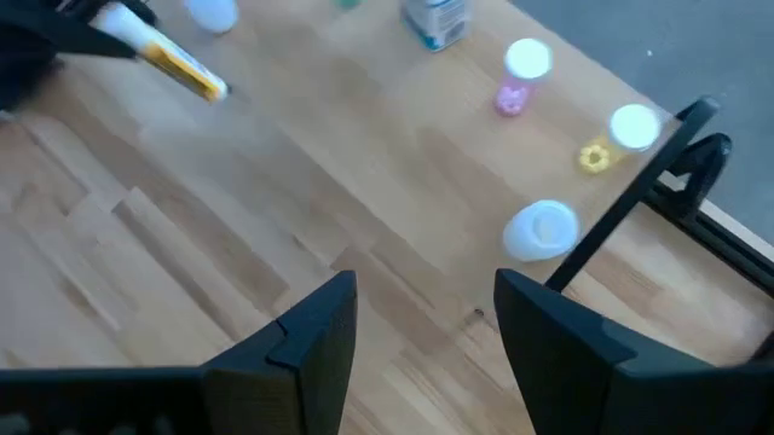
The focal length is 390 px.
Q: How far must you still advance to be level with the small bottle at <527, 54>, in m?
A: 0.157
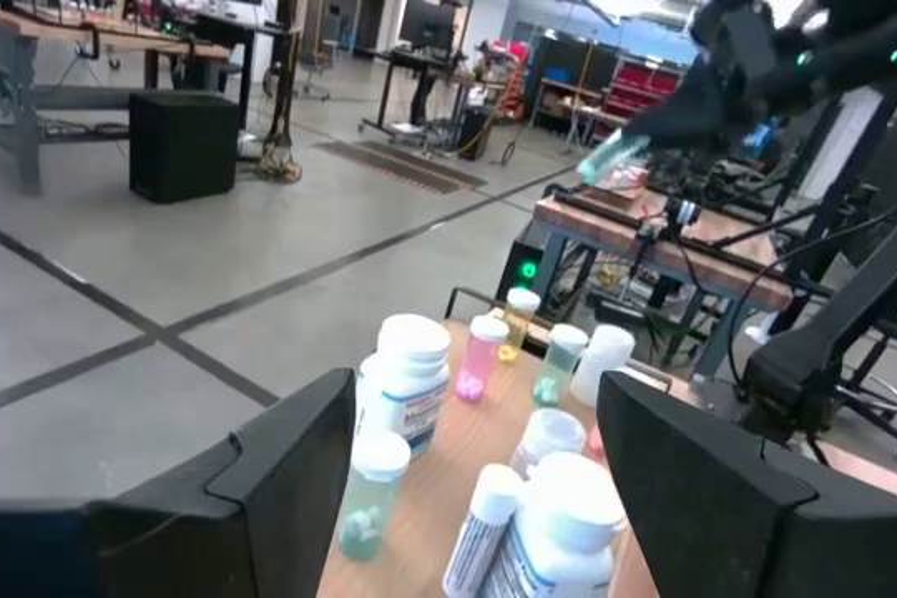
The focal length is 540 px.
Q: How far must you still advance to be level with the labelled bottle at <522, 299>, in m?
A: 0.328
